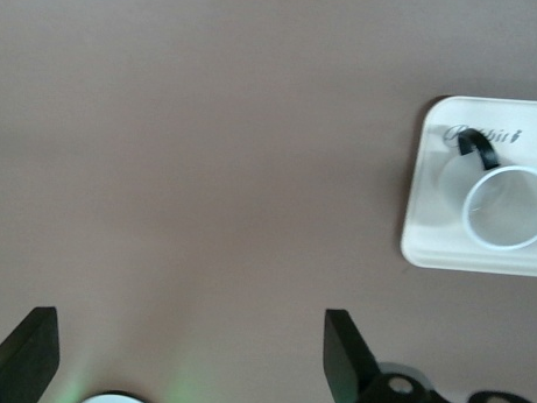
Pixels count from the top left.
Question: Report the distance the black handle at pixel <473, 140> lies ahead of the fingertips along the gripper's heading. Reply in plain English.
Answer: The black handle at pixel <473, 140> lies ahead of the gripper tips, along the gripper axis, by 0.315 meters.

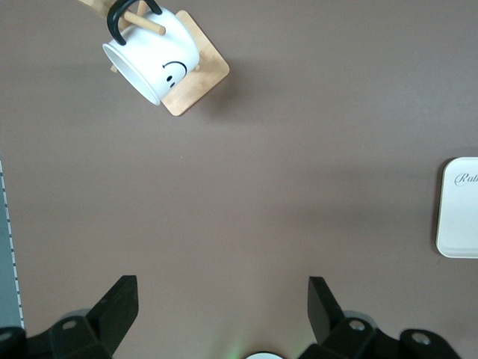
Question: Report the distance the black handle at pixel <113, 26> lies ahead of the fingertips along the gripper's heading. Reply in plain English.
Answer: The black handle at pixel <113, 26> lies ahead of the gripper tips, along the gripper axis, by 0.173 meters.

